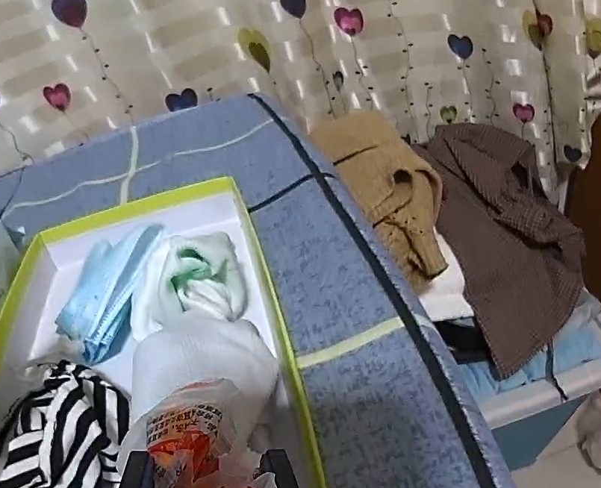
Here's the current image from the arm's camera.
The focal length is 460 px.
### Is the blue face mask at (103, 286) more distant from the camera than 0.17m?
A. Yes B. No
A.

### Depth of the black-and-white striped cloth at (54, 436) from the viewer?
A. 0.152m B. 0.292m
A.

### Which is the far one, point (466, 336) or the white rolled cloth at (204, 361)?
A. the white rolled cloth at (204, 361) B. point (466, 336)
B.

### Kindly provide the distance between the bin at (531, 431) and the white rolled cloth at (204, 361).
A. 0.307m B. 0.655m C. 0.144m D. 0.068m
B.

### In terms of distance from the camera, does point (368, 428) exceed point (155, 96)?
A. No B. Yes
A.

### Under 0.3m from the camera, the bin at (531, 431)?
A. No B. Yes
A.

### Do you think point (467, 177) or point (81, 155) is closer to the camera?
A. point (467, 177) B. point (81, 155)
B.

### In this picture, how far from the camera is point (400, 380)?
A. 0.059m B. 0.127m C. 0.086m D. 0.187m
D.

